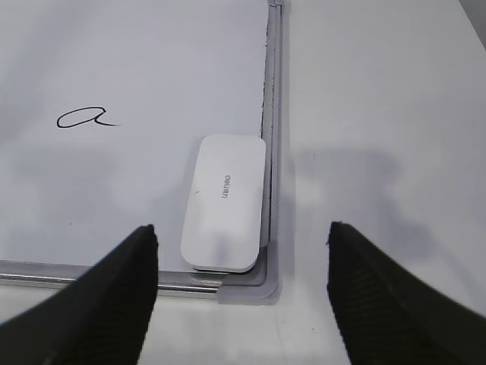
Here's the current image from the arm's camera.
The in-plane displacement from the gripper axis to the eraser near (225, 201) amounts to 1 cm left and 8 cm down.
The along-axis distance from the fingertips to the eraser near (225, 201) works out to 17 cm.
